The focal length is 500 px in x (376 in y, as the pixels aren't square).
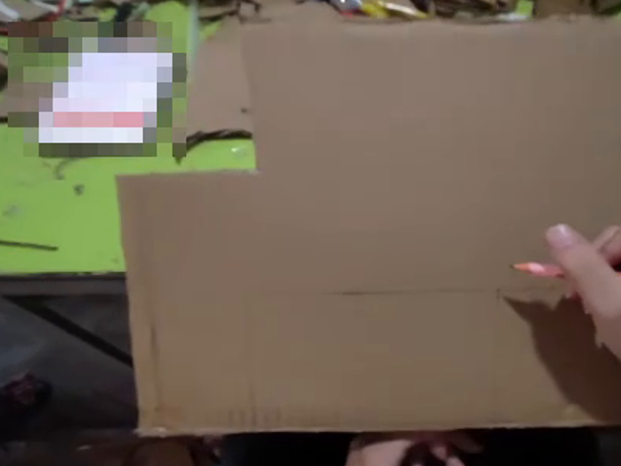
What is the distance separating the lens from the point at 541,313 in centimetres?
25.0

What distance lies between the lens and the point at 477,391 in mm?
259

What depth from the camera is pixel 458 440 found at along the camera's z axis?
0.973 feet

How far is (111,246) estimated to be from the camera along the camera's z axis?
0.315 metres

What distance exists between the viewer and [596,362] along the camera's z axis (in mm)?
247

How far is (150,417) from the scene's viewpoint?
0.290 meters

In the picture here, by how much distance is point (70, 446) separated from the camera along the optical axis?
3.483ft

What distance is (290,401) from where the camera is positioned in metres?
0.277

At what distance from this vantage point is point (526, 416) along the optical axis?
0.255 metres

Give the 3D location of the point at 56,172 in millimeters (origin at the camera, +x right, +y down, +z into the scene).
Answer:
(-165, -51, 381)

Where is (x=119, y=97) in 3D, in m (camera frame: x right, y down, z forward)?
(-0.146, -0.141, 0.454)
